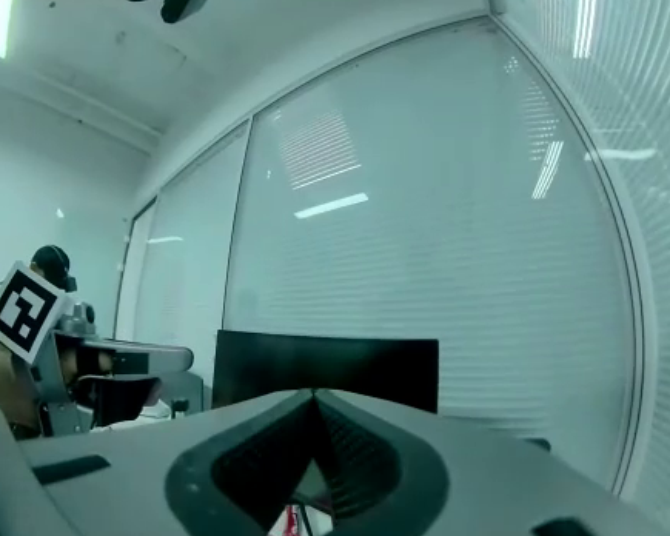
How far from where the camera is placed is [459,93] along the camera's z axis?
0.630 m

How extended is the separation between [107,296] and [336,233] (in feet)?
9.418

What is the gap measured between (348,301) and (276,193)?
54.6 cm

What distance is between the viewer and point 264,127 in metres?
1.083

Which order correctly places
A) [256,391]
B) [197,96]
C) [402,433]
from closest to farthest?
[402,433] < [256,391] < [197,96]

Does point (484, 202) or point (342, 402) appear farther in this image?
point (484, 202)

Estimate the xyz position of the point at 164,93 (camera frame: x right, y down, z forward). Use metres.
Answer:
(-1.919, -2.085, 1.934)

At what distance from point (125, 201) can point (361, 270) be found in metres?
3.216

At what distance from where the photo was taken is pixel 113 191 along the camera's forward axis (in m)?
2.077

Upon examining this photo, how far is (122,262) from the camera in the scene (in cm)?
211.7

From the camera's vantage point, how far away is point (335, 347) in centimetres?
42.9

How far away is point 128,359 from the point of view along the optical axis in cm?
14.0

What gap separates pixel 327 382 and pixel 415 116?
2.700ft

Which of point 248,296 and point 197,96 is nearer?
point 248,296

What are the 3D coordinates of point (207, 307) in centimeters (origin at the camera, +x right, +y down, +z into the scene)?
(-58.5, 17.8, 96.1)

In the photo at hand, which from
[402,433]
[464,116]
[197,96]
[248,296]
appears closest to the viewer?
[402,433]

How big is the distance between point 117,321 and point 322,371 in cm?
261.7

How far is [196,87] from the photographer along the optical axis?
6.509ft

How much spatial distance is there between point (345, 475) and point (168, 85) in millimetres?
3367

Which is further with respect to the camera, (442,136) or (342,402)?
(442,136)

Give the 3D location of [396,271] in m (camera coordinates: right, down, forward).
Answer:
(0.160, 0.009, 0.600)

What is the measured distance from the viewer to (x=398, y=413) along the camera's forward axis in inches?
3.30

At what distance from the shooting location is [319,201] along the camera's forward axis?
0.782m
